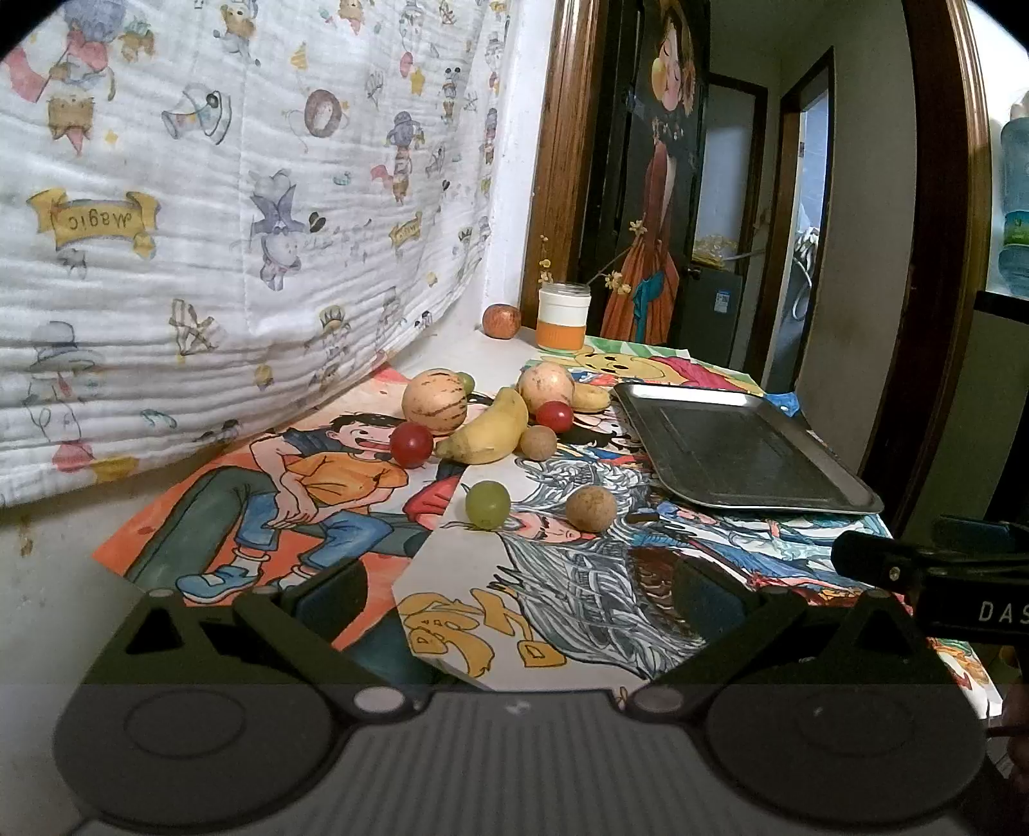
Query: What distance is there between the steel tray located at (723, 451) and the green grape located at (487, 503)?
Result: ~27.2 cm
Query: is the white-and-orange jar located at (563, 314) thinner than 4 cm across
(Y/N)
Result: N
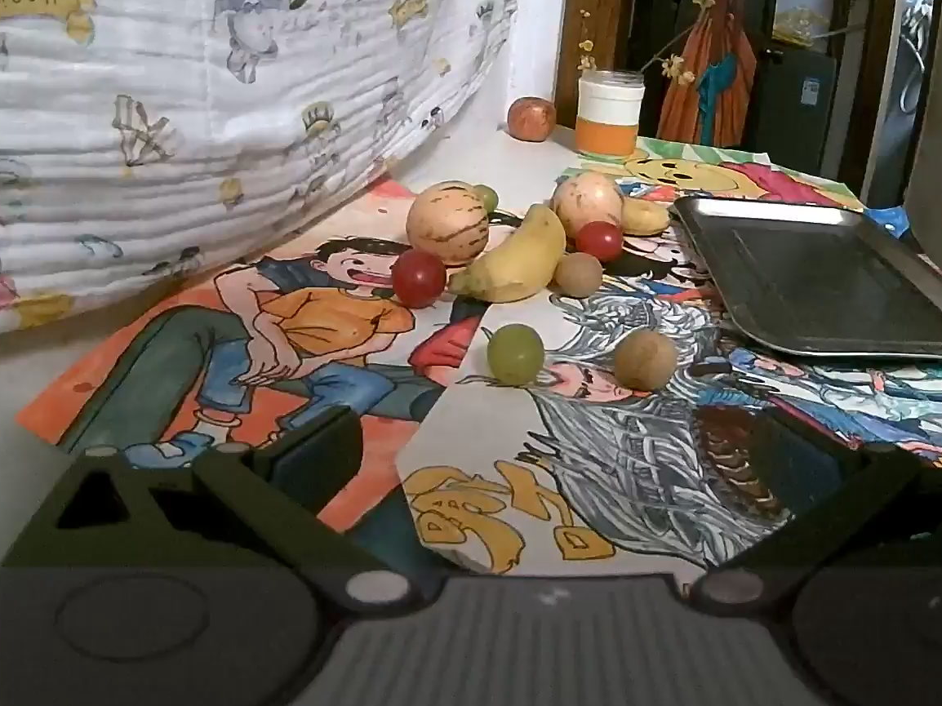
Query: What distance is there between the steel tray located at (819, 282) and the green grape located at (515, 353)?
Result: ~27.5 cm
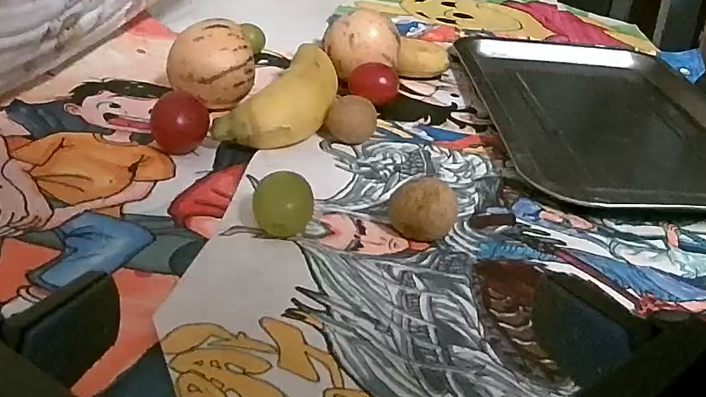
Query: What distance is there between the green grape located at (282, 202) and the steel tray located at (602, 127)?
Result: ~27.6 cm
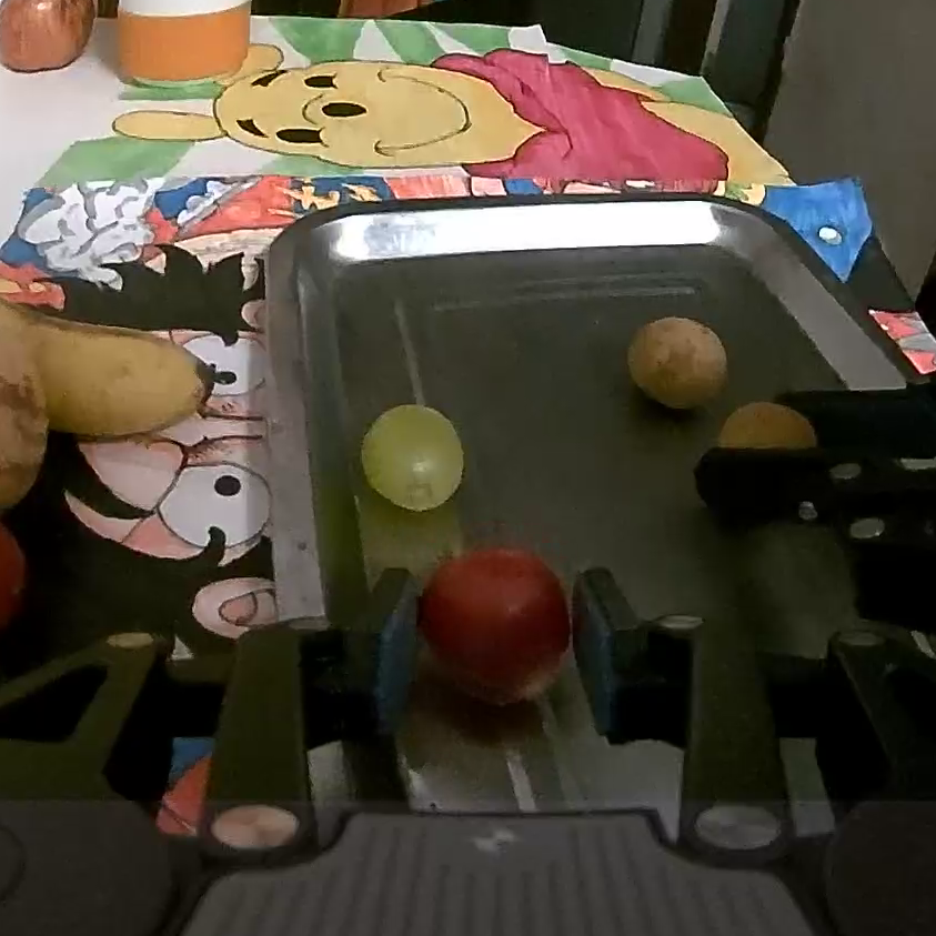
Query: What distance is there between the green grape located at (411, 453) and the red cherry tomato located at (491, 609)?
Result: ~6.1 cm
